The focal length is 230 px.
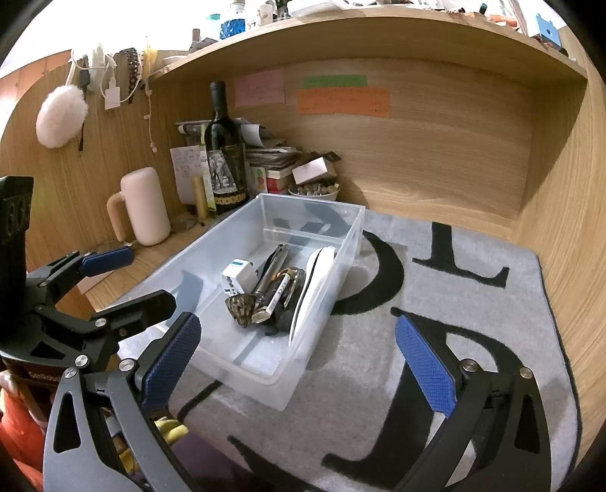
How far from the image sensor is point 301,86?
1.404ft

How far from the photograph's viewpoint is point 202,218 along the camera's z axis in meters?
0.513

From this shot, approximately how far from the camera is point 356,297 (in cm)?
26.7

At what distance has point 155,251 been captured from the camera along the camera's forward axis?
405 mm

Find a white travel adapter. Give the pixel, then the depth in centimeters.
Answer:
(238,277), 25.2 centimeters

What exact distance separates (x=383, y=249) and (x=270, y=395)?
0.281m

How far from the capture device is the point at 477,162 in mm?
338

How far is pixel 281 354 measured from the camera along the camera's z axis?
0.680 ft

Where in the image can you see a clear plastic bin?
(322, 308)

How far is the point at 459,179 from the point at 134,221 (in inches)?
25.98

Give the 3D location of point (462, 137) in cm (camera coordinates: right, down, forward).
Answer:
(32.1, -22.2, 33.1)

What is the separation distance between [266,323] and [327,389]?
0.090 metres

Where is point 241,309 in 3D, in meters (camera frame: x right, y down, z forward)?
(-0.057, 0.060, 0.230)

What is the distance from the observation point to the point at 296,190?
47.7 centimetres

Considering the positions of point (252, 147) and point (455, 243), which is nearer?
point (455, 243)

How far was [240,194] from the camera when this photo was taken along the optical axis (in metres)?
0.438

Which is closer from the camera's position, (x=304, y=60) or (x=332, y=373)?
(x=332, y=373)

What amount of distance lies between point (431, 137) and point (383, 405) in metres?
0.454

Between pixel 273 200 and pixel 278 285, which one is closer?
pixel 278 285
